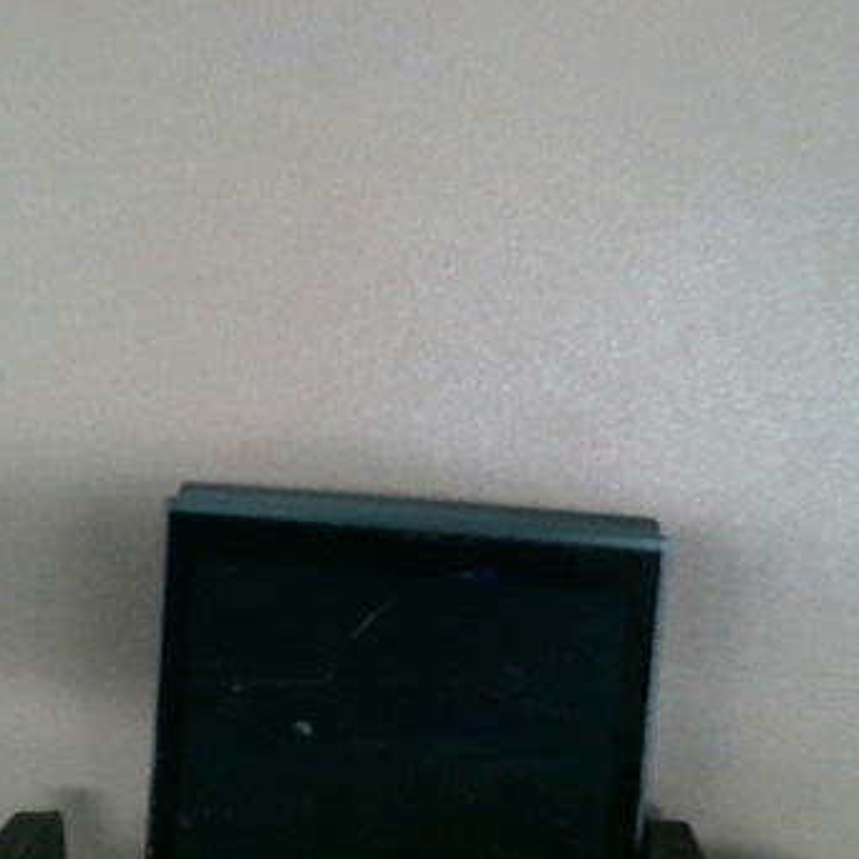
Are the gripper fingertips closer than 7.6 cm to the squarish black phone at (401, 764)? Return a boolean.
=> true
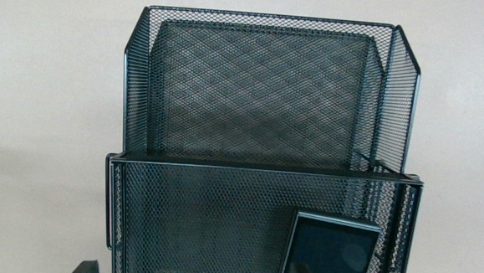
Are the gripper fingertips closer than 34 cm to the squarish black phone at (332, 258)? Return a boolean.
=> true
